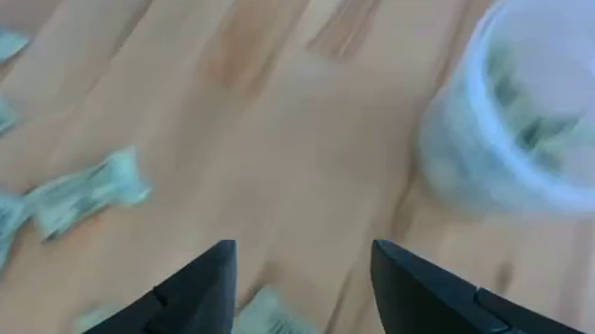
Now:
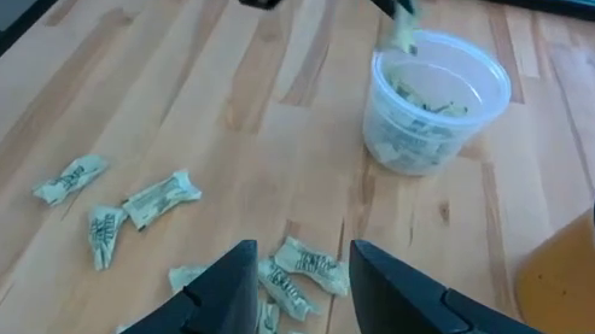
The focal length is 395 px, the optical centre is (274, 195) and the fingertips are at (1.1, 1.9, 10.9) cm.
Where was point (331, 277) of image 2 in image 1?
out of view
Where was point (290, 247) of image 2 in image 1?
[261, 308]
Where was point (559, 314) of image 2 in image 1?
out of view
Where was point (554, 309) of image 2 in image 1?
out of view
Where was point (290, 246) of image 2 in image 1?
[261, 306]
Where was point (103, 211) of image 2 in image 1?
out of view
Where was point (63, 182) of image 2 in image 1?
out of view
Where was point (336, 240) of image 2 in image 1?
[331, 305]
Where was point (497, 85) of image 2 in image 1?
out of view
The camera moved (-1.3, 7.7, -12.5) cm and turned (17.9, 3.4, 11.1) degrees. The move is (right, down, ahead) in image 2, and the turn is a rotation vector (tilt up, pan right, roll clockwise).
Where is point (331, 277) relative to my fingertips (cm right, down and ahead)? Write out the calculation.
In image 1: out of view, so can't triangulate
Depth ≈ 28.0 cm
Right of the camera = (x - centre x) · depth / focal length = (331 - 274) · 28.0 / 395 = 4.0 cm
Down from the camera = (y - centre y) · depth / focal length = (277 - 195) · 28.0 / 395 = 5.8 cm
From the fingertips = (right, down, depth) - fingertips = (4.0, 5.8, 28.0) - (1.1, 1.9, 10.9) = (2.9, 3.9, 17.1) cm
Between the fingers? no
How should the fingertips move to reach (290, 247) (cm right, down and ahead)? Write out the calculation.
In image 1: (261, 308)
Lens distortion: small
Corrected for the turn = (261, 308) rotated by (-17.9, -3.4, -11.1) degrees = (272, 463)
Parallax in y = 463 - 247 = 216 px
Pixels from centre = 463 - 195 = 268 px
Depth = (focal length · move down - pixels from centre · move ahead) / parallax = (395 · 7.7 - 268 · (-12.5)) / 216 = (3041.5 - (-3350)) / 216 = 6391.5 / 216 = 29.6 cm
Right of the camera = (x - centre x) · depth / focal length = (290 - 274) · 29.6 / 395 = 1.2 cm
Down from the camera = (y - centre y) · depth / focal length = (247 - 195) · 29.6 / 395 = 3.9 cm
From the fingertips = (right, down, depth) - fingertips = (1.2, 3.9, 29.6) - (1.1, 1.9, 10.9) = (0.1, 2.0, 18.7) cm
Between the fingers? no
